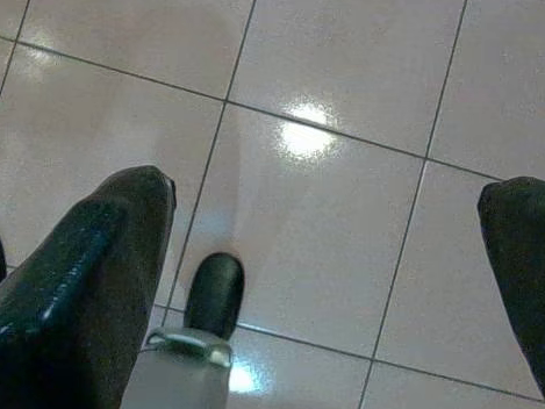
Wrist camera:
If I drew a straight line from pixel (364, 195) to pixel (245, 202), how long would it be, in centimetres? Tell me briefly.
Pixel (364, 195) and pixel (245, 202) sit about 16.8 centimetres from each other.
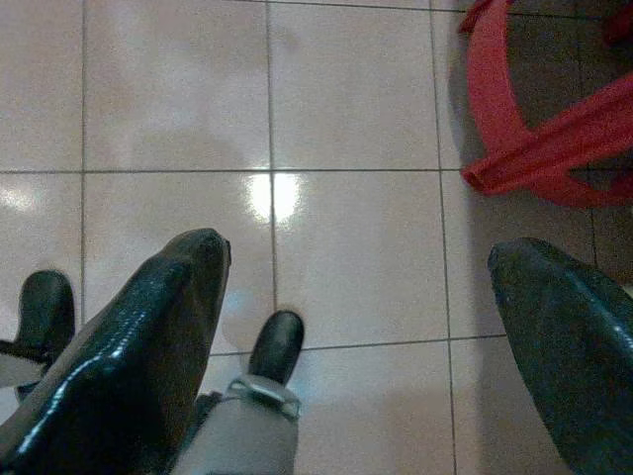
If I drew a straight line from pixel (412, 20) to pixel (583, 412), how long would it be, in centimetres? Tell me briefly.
Pixel (412, 20) and pixel (583, 412) sit about 77.7 centimetres from each other.
